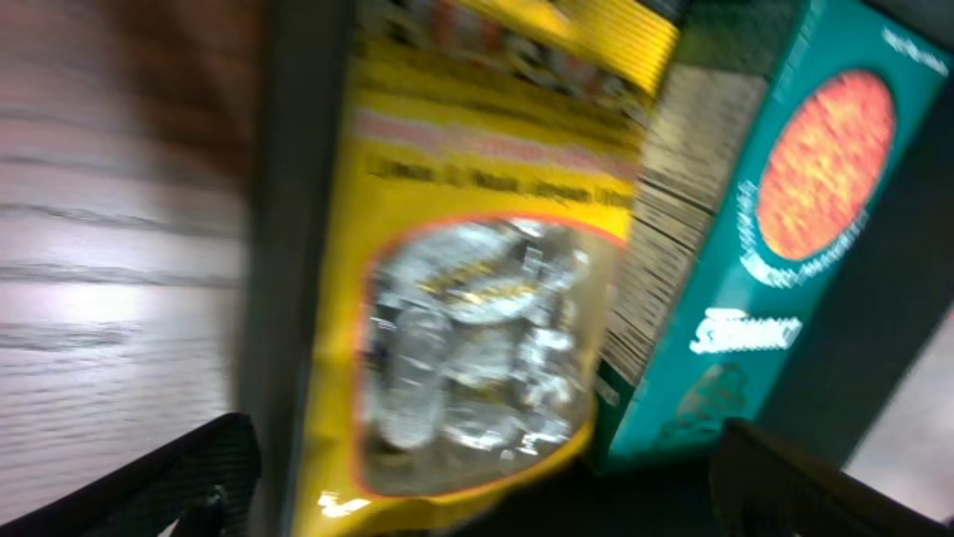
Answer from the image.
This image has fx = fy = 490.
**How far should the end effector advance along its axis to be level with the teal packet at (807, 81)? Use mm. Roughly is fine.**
74

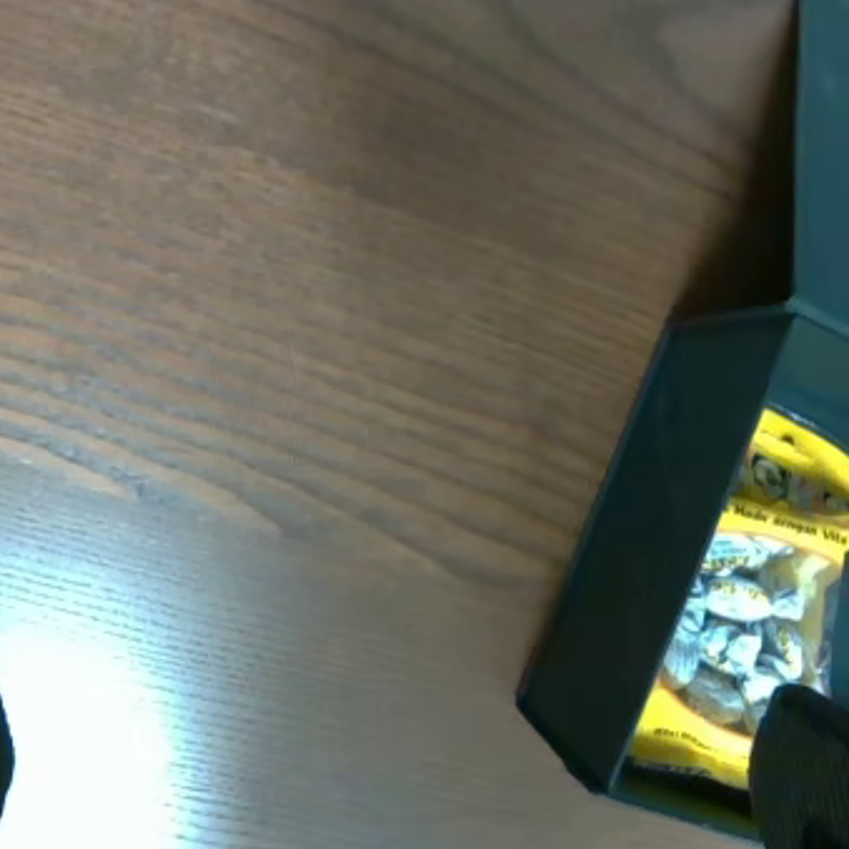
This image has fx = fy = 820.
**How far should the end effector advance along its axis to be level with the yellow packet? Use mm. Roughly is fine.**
187

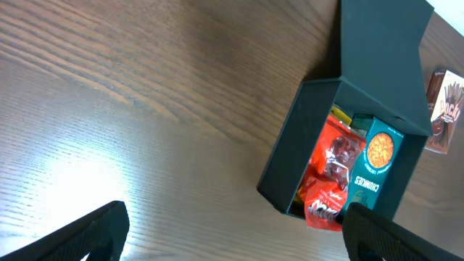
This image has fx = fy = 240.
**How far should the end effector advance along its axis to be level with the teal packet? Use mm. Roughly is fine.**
258

